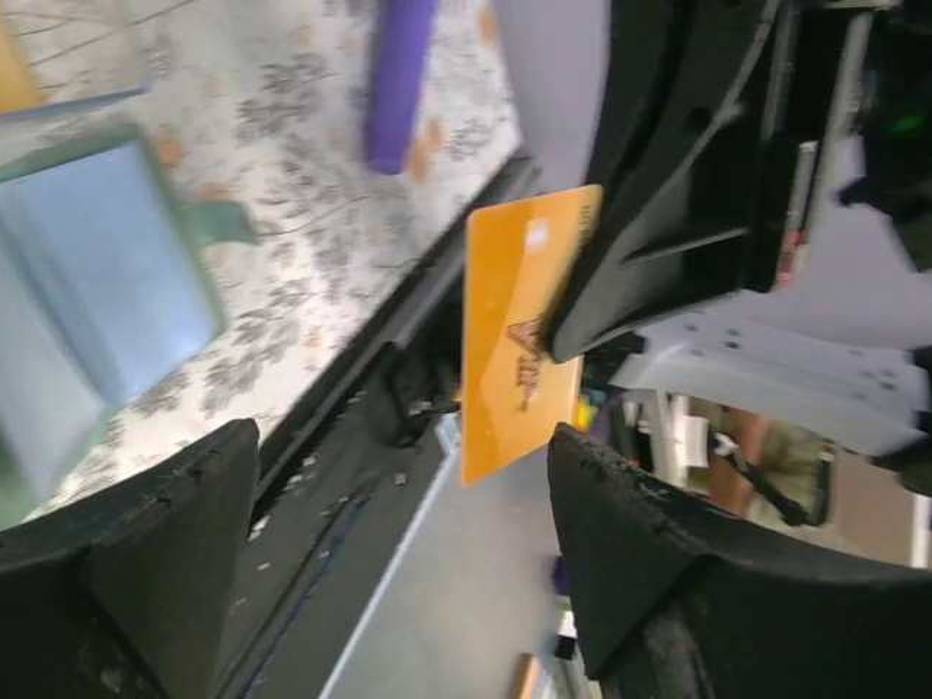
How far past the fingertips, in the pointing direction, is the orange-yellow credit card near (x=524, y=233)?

roughly 2 inches

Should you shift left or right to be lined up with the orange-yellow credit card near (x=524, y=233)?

right

